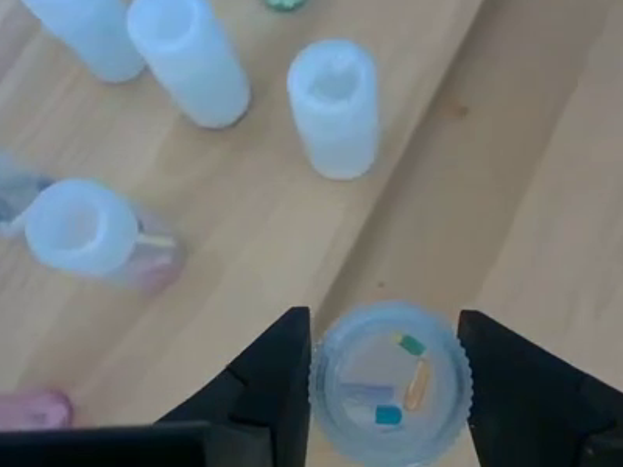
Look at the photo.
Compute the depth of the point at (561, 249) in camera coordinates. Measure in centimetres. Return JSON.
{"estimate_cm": 25.6}
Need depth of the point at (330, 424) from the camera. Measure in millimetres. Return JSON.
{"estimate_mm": 92}
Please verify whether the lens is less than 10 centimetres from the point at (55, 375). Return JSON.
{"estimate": false}
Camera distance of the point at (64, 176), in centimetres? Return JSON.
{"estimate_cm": 24.8}
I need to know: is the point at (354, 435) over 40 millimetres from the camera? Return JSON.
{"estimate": true}
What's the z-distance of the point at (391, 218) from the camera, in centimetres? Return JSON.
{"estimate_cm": 27.0}
